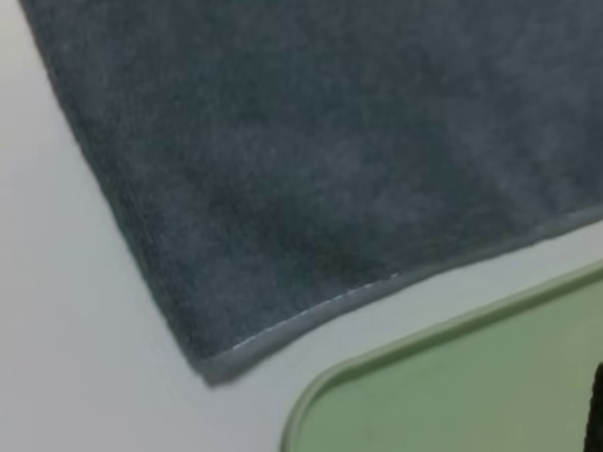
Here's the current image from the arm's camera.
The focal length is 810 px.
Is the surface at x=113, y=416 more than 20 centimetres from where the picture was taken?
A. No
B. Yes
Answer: B.
